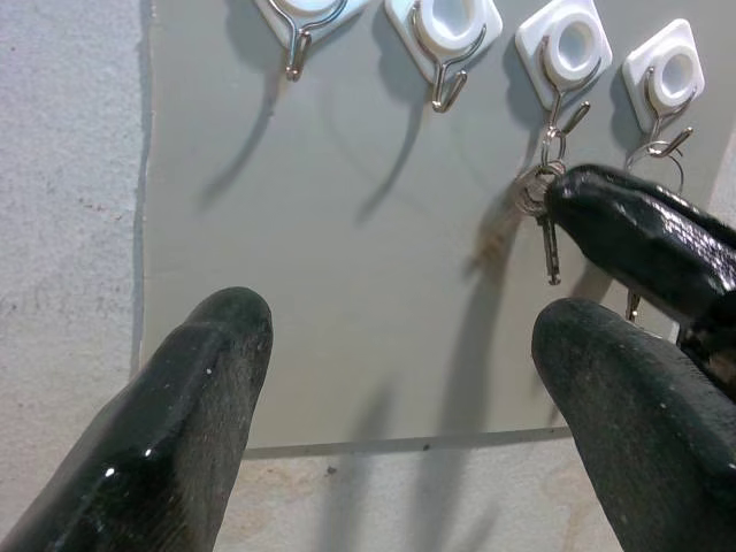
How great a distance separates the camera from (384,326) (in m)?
0.220

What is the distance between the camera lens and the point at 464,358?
0.787 ft

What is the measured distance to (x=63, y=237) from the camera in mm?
171

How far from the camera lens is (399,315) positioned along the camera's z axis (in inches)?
8.70

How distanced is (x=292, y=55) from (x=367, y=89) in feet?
0.106

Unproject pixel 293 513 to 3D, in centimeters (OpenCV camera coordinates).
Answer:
(-3.9, 12.0, 23.3)

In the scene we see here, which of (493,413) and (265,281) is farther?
(493,413)

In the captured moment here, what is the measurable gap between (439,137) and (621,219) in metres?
0.083

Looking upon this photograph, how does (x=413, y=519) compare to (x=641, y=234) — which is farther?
(x=413, y=519)

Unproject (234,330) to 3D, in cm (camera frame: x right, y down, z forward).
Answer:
(-2.3, 0.9, 7.9)

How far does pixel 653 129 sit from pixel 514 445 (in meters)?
0.188

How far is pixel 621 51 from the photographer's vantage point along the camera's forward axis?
22.4 cm

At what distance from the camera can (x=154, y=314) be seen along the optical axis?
187mm

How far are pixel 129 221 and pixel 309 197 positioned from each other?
0.228 feet

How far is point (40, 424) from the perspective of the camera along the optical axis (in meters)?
0.185

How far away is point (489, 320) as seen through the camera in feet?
0.781

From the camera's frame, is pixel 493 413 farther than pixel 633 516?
Yes

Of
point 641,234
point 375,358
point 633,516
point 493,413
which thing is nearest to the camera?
point 633,516

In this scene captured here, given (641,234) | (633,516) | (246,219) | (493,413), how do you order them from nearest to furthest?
(633,516) < (641,234) < (246,219) < (493,413)

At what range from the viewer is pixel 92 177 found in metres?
0.169

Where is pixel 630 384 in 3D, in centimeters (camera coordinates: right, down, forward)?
(3.9, 1.6, 7.0)

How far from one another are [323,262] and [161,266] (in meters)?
0.065

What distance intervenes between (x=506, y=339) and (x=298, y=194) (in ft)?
0.434
